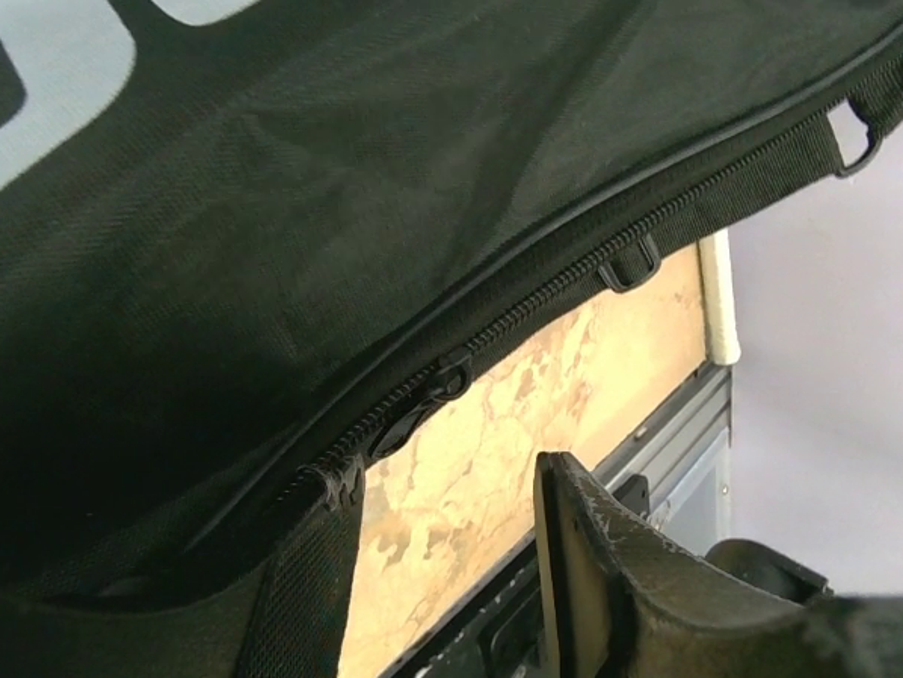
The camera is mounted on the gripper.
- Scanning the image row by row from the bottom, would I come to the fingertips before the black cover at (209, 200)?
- Yes.
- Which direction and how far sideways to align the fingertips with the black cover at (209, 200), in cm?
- About 3.2cm to the left.
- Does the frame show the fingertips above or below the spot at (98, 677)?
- In the frame, the fingertips are above the spot at (98, 677).
